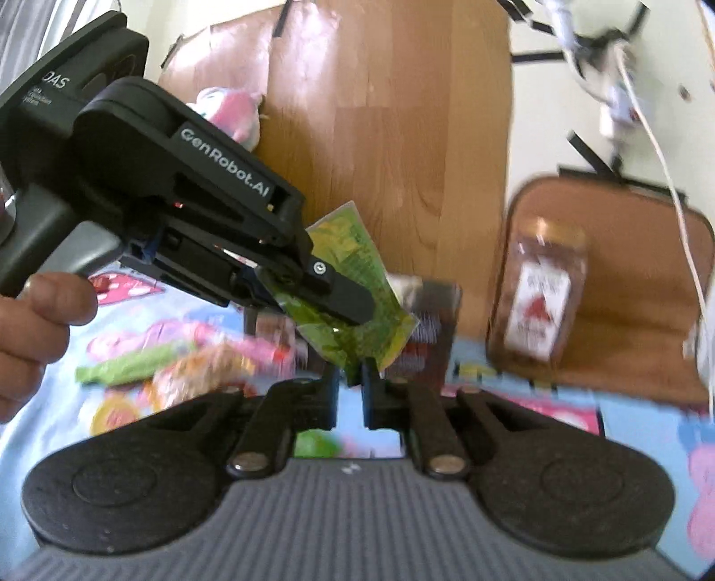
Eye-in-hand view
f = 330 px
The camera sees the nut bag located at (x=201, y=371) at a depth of 9.7 in.
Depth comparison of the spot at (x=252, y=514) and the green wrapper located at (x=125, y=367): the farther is the green wrapper located at (x=125, y=367).
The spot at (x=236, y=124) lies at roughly 17.8 in from the camera.
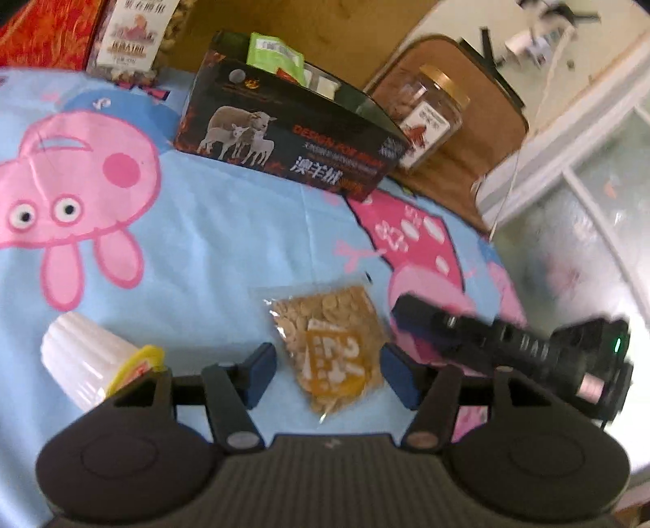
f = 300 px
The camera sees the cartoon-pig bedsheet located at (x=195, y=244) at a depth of 6.5 in.
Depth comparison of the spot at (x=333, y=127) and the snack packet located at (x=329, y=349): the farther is the spot at (x=333, y=127).
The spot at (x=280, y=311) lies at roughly 6.9 in from the camera.
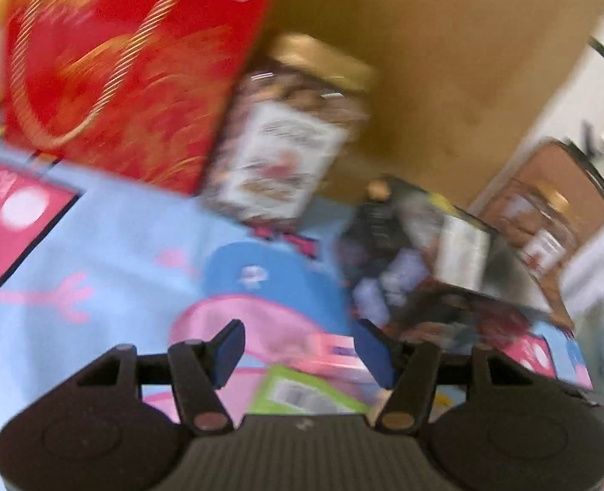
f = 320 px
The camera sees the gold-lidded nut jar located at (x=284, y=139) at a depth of 8.1 in.
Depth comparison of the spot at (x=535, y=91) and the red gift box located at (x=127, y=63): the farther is the spot at (x=535, y=91).
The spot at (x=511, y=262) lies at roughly 12.1 in from the camera.
